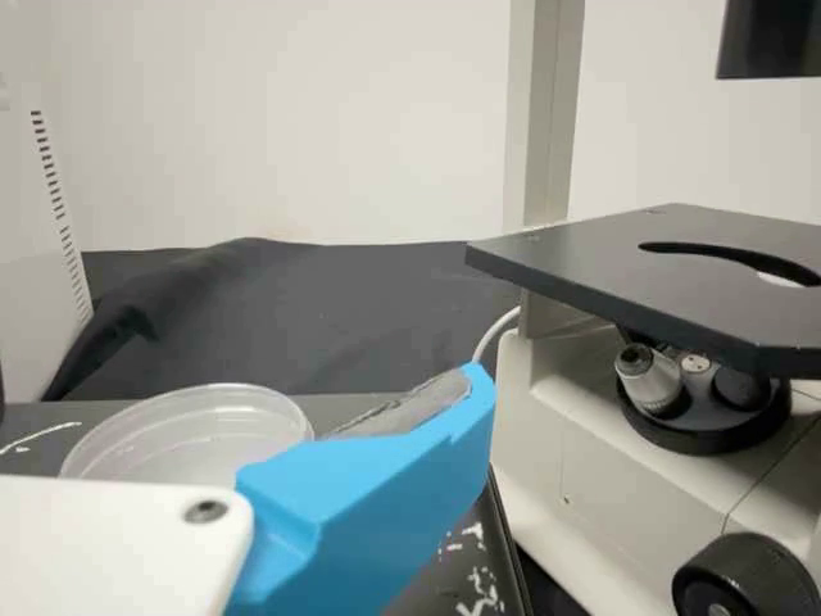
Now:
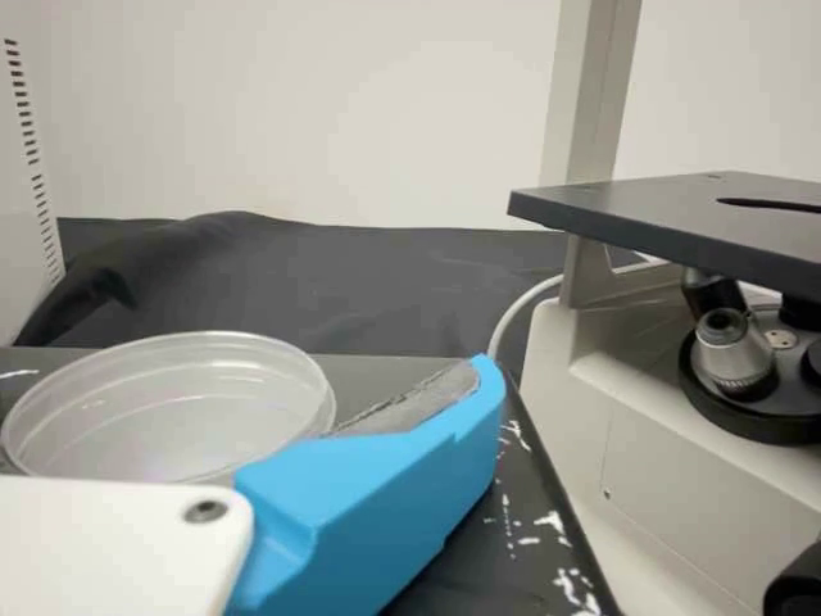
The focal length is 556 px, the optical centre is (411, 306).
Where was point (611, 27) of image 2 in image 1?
[552, 93]
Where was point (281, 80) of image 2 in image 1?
[283, 114]
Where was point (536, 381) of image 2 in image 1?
[503, 405]
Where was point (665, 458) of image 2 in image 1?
[607, 468]
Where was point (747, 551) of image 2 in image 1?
[673, 546]
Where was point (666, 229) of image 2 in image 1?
[577, 285]
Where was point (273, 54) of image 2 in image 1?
[275, 91]
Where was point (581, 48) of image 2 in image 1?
[527, 112]
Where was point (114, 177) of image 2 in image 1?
[133, 212]
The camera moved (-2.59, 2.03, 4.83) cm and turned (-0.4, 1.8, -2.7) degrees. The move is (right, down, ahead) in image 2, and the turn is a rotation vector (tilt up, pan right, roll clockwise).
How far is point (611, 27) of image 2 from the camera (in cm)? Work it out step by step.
In image 1: (552, 93)
Lens distortion: small
Without the rotation = (552, 93) rotated by (0.4, -1.8, 2.7) degrees = (544, 97)
Disparity in y = 97 − 27 = 70 px
Pixels from centre = 97 − 306 = -209 px
Depth = (focal length × move down − pixels from centre × move ahead) ÷ disparity = (556 × 2.03 − (-209) × 4.83) ÷ 70 = (1128.68 − (-1009.47)) ÷ 70 = 2138.15 ÷ 70 = 30.5 cm
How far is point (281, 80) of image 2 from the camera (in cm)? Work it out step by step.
In image 1: (283, 114)
Lens distortion: small
Without the rotation = (283, 114) rotated by (0.4, -1.8, 2.7) degrees = (274, 102)
Disparity in y = 102 − 80 = 22 px
Pixels from centre = 102 − 306 = -204 px
Depth = (focal length × move down − pixels from centre × move ahead) ÷ disparity = (556 × 2.03 − (-204) × 4.83) ÷ 22 = (1128.68 − (-985.32)) ÷ 22 = 2114 ÷ 22 = 96.1 cm
